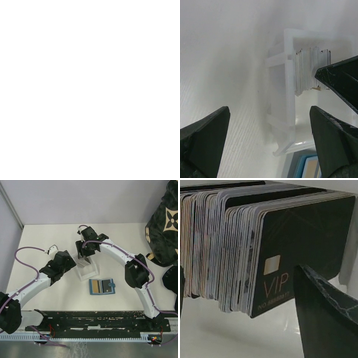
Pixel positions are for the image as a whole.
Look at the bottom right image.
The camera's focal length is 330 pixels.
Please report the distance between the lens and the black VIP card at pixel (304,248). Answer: Depth: 6.8 inches.
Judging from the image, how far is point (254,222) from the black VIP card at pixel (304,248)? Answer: Around 1.5 inches, point to point.
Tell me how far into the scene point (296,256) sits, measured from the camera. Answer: That's 6.7 inches.
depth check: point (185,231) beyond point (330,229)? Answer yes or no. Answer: No.
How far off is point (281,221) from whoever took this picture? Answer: Its depth is about 5.9 inches.
